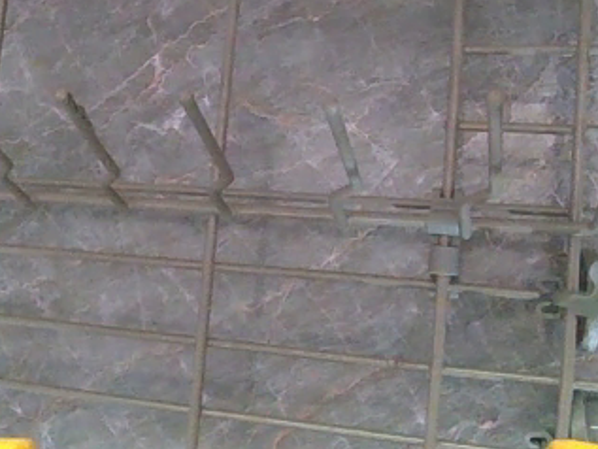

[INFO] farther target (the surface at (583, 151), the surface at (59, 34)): The surface at (59, 34)
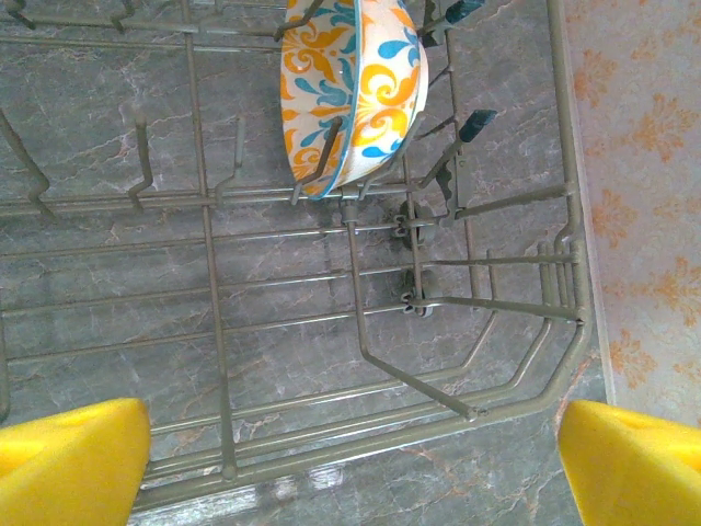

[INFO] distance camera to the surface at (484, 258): 35 cm
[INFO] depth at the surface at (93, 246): 26 cm
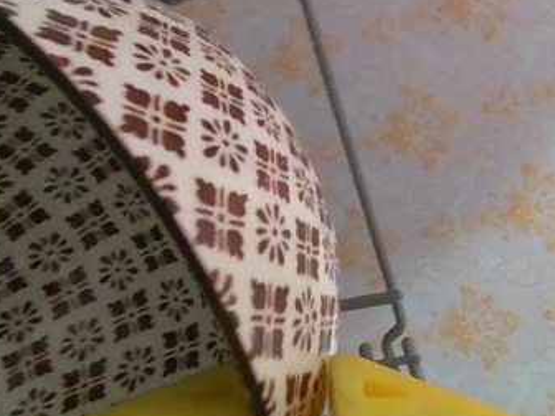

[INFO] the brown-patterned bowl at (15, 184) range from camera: 14 cm
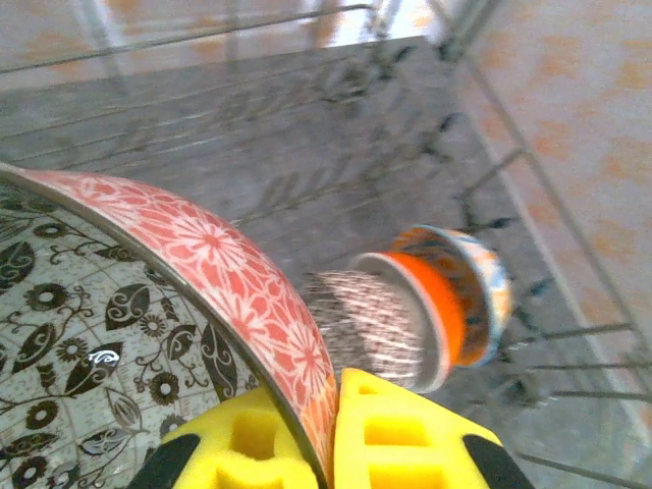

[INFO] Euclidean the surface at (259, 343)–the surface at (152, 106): 44 cm
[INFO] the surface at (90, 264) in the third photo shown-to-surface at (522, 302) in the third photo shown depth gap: 29 cm
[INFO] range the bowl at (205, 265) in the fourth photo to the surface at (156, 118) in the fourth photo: 41 cm
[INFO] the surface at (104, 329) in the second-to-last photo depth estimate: 14 cm
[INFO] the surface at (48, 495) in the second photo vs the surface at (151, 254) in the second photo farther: The surface at (151, 254) in the second photo
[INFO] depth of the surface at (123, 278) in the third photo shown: 14 cm
